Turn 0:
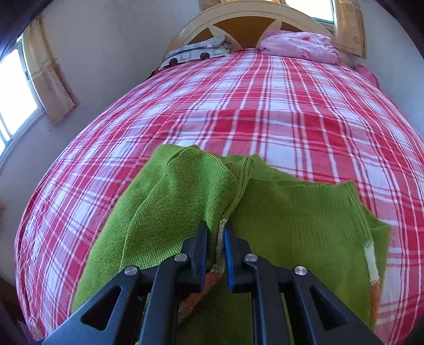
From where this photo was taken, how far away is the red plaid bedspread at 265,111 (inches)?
11.2 inches
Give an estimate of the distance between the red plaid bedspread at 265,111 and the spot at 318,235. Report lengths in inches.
9.7 inches
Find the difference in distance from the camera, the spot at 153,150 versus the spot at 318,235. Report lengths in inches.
6.4 inches
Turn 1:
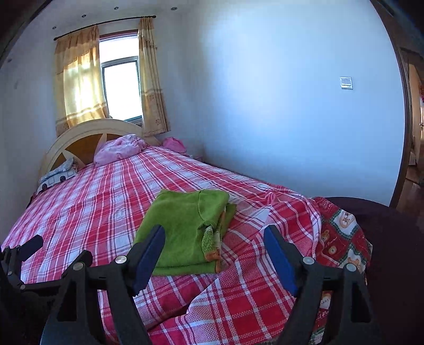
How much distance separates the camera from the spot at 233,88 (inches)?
58.6 inches
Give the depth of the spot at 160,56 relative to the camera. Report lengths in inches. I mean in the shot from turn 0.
51.4 inches
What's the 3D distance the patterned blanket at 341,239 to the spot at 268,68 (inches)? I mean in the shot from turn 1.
54.5 inches
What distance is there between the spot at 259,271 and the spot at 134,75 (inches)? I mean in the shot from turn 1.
96.1 inches
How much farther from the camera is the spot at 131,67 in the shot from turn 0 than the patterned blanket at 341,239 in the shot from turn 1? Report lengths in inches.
44.8 inches
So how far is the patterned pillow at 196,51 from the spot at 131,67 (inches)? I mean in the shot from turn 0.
40.3 inches
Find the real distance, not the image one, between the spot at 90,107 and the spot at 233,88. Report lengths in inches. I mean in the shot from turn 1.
67.6 inches
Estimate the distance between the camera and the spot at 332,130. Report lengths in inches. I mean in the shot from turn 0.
8.8 inches
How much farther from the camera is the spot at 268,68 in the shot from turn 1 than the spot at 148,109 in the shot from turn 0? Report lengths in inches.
25.8 inches
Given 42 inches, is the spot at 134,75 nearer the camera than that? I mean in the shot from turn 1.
No
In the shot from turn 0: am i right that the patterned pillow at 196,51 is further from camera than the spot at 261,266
Yes
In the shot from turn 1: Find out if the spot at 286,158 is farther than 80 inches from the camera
No
